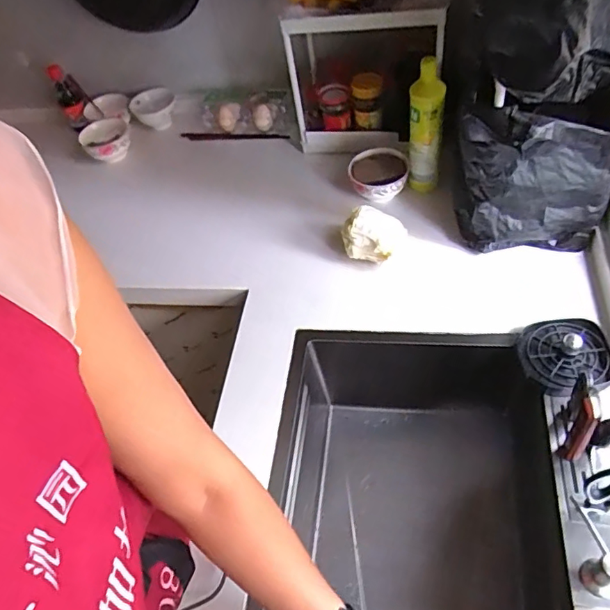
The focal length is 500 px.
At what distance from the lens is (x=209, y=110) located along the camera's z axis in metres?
1.259

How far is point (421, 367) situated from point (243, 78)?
84.5 cm

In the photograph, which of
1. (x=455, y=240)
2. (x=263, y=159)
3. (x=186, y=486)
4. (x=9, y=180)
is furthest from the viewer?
(x=263, y=159)

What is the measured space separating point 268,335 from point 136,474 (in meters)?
0.502

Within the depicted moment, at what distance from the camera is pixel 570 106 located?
68.1 centimetres

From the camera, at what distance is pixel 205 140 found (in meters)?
1.266

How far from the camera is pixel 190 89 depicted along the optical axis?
1.303 m

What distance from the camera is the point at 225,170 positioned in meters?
1.218

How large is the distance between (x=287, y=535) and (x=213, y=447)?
4.32 inches

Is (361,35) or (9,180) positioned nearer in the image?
(9,180)

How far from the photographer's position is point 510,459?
2.701 feet

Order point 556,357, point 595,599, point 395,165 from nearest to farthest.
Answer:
point 595,599 → point 556,357 → point 395,165

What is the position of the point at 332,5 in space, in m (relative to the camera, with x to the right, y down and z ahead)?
(0.055, -0.570, 1.000)

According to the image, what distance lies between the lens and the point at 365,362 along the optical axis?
0.841 meters

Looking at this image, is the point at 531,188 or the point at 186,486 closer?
the point at 186,486

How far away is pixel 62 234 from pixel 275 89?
1039 mm

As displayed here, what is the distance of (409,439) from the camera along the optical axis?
0.911 meters

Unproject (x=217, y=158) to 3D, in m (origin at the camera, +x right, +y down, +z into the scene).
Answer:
(-0.211, -0.351, 1.246)

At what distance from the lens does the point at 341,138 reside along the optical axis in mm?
1090

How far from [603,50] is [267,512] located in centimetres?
63.0

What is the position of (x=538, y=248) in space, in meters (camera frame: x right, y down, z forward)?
(0.407, -0.096, 0.859)

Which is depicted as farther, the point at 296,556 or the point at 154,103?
the point at 154,103

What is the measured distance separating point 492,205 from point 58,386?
2.406 ft
